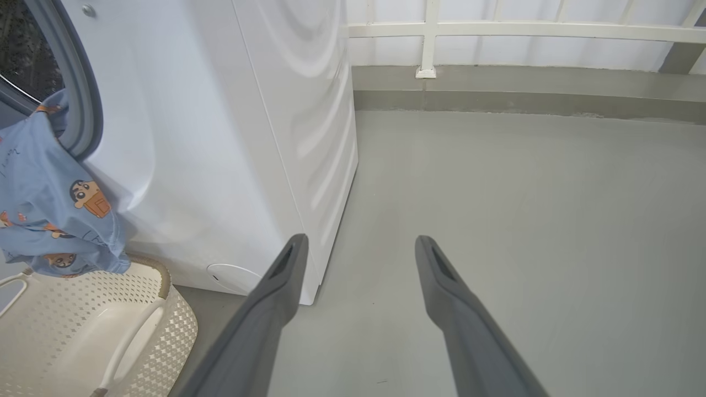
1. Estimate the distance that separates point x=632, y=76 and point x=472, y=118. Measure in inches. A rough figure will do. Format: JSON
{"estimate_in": 21}
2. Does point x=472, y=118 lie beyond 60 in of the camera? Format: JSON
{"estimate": false}
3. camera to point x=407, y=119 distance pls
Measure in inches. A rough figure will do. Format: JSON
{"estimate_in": 32}
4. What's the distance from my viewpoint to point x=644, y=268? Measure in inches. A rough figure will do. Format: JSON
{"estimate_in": 16}
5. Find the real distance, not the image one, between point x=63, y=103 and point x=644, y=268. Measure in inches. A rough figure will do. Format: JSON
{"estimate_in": 33}
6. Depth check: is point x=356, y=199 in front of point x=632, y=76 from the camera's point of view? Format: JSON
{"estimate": true}
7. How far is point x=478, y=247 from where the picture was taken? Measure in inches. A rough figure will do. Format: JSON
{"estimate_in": 19}
